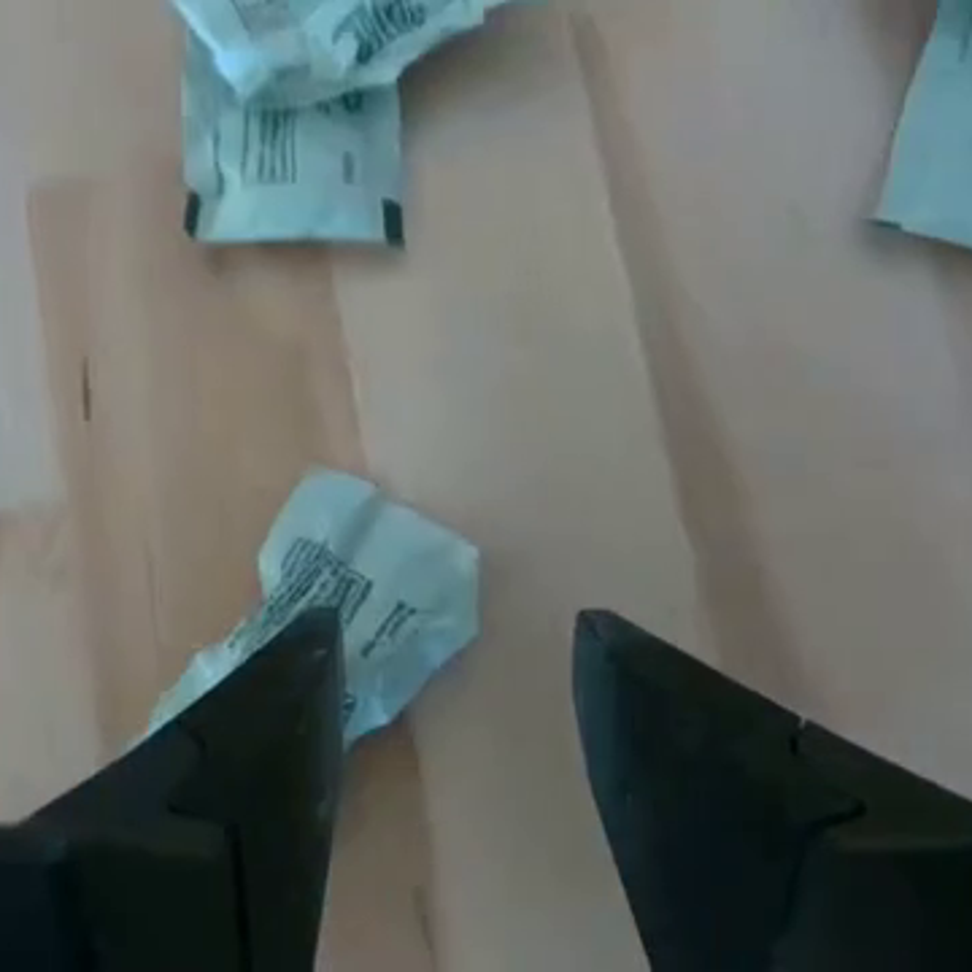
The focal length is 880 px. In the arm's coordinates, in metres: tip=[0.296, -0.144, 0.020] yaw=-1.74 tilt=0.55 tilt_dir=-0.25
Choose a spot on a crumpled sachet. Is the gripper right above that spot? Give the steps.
Crumpled sachet: at (400, 587)
Spot straight below the gripper: (455, 648)
Offset right in the picture ≈ -0.008 m
Offset up in the picture ≈ 0.009 m
Picture right, in the arm's axes = (cos(yaw), sin(yaw)) = (cos(-1.74), sin(-1.74)) = (-0.168, -0.986)
Picture up, in the arm's axes = (-sin(yaw), cos(yaw)) = (0.986, -0.168)
Move = offset right · picture right + offset up · picture up = -0.008 · (-0.168, -0.986) + 0.009 · (0.986, -0.168) = (0.010, 0.006) m
Goal = tip + move = (0.296, -0.144) + (0.010, 0.006) = (0.306, -0.138) m
Distance to move = √(0.010² + 0.006²) = 0.012 m
Lined up (within 0.02 m)? 0.012 < 0.02, so yes
